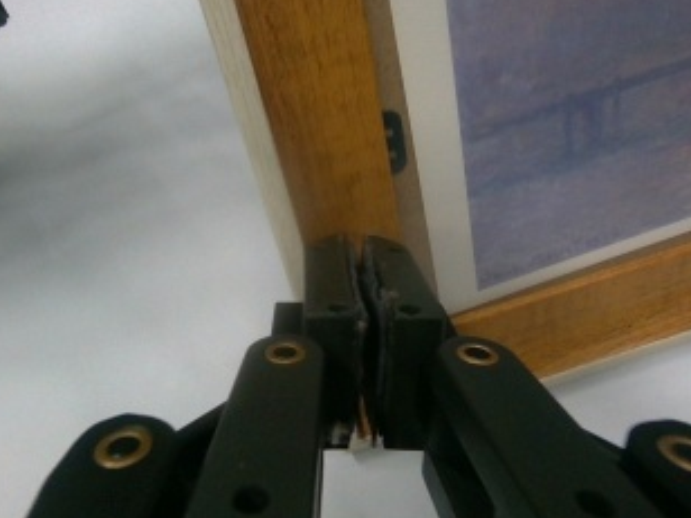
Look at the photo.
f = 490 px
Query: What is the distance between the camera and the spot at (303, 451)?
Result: 52 millimeters.
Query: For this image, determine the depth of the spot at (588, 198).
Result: 121 millimeters.
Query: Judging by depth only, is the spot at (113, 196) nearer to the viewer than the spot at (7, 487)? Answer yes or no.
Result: No.
